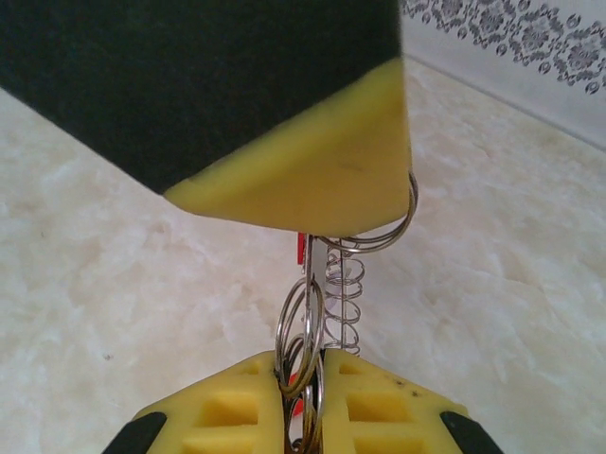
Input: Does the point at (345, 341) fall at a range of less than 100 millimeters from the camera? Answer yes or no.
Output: No
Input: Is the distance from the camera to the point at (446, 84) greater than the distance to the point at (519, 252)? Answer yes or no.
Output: Yes
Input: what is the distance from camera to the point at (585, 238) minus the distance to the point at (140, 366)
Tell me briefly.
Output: The point at (585, 238) is 106 millimeters farther back.
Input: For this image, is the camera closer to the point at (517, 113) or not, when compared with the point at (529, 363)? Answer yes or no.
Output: No
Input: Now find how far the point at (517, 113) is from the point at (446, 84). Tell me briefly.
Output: My estimate is 99 millimeters.
